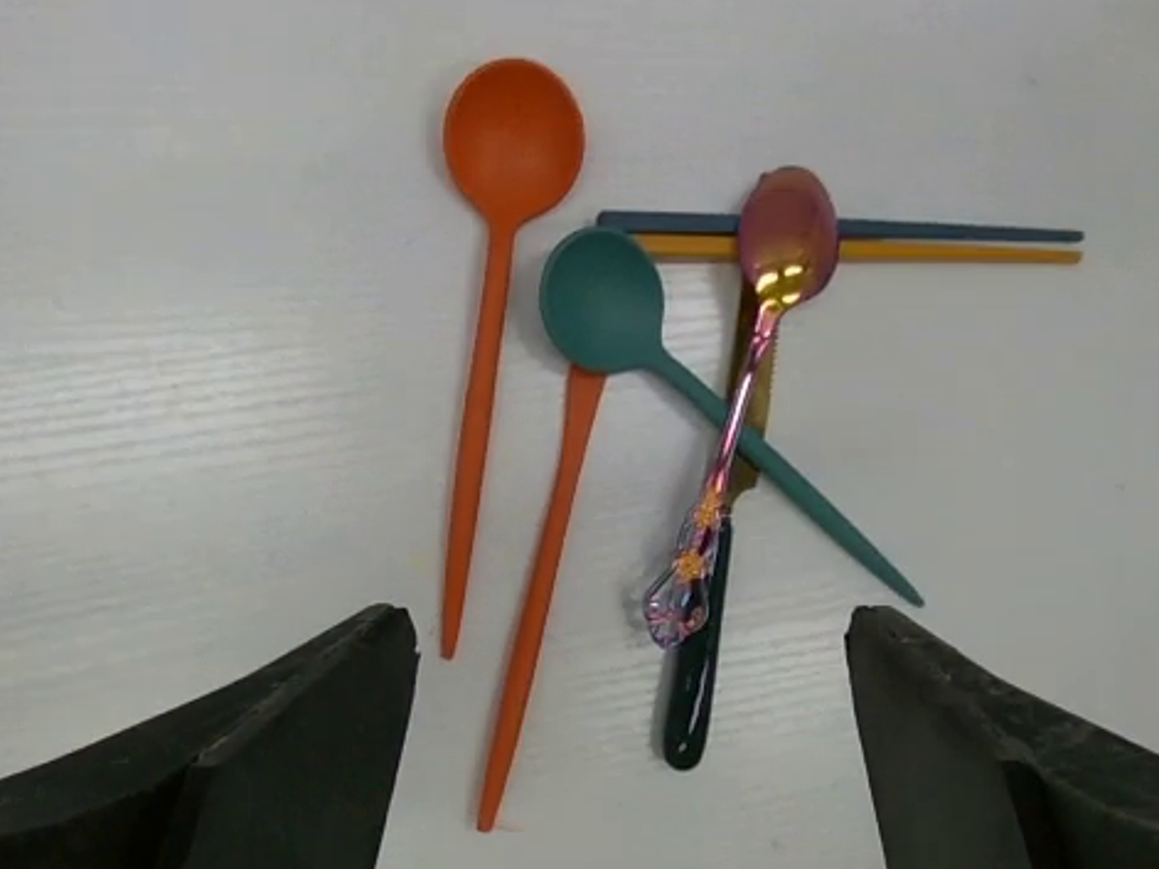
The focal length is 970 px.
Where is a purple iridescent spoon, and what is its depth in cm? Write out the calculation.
Location: (791, 242)
Edge pixels: (690, 633), (806, 169)
Size in pixels = √((806 - 690)² + (633 - 169)²) = 478 px
Physical size ≈ 15.5 cm
Depth = focal length × physical size / size in pixels = 970 × 15.5 / 478 = 31.5 cm
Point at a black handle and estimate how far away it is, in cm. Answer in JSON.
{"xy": [687, 722], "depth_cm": 31.0}
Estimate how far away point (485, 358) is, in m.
0.29
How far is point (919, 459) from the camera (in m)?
0.34
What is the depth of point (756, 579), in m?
0.32
